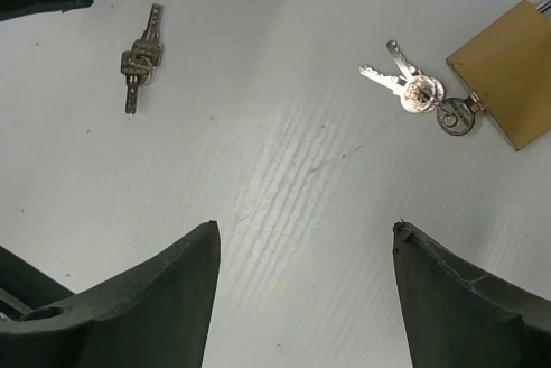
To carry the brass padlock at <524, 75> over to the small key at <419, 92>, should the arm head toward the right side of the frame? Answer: no
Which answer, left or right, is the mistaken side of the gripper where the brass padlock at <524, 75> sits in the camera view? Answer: left
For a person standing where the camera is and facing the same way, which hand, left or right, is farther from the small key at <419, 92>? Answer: left
